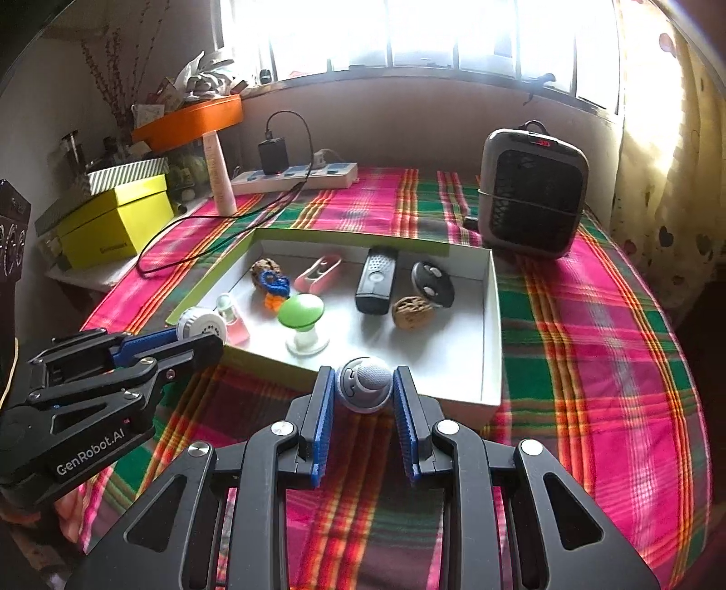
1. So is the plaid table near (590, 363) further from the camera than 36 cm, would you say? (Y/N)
N
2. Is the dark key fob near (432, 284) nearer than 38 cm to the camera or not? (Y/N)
Y
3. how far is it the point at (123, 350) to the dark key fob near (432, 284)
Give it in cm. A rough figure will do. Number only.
22
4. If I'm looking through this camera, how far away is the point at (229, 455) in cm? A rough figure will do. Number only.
7
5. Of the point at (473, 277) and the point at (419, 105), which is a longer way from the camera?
point at (419, 105)
